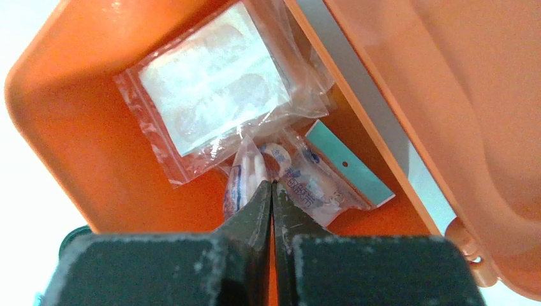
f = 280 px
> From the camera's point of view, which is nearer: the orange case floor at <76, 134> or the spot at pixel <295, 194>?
the orange case floor at <76, 134>
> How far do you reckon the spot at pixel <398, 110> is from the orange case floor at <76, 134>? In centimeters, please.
17.9 cm
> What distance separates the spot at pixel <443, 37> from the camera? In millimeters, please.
107 mm
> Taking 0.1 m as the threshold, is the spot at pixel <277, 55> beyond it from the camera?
yes
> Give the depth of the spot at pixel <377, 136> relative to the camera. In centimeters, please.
9.8 cm
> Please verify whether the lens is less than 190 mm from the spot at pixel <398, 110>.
yes
